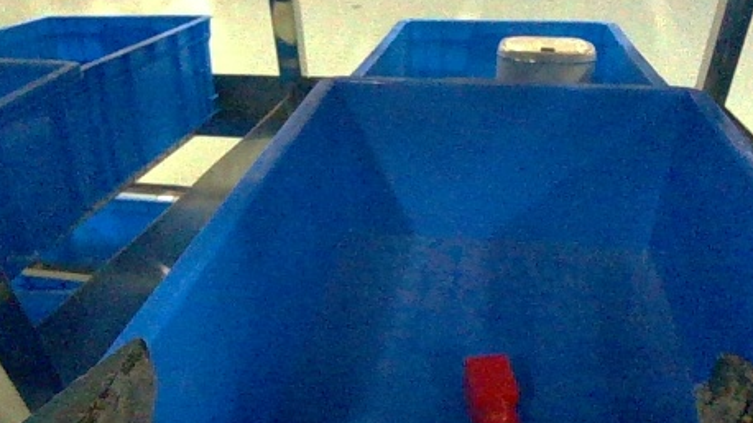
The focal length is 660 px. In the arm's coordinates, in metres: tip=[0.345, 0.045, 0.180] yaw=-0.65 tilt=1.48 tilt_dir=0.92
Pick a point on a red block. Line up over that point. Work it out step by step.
Red block: at (494, 395)
Where the gripper would land: below the image
Offset right in the image ≈ 0.056 m
Offset up in the image ≈ 0.229 m
Image right, in the arm's axes = (cos(yaw), sin(yaw)) = (cos(-0.65), sin(-0.65)) = (0.796, -0.605)
Image up, in the arm's axes = (-sin(yaw), cos(yaw)) = (0.605, 0.796)
Move = offset right × image right + offset up × image up = 0.056 × (0.796, -0.605) + 0.229 × (0.605, 0.796) = (0.183, 0.148) m
Goal = tip + move = (0.345, 0.045) + (0.183, 0.148) = (0.528, 0.193) m
Length of the move = √(0.183² + 0.148²) = 0.235 m
Lined up to begin with (within 0.02 m)? 0.235 ≥ 0.02, so no
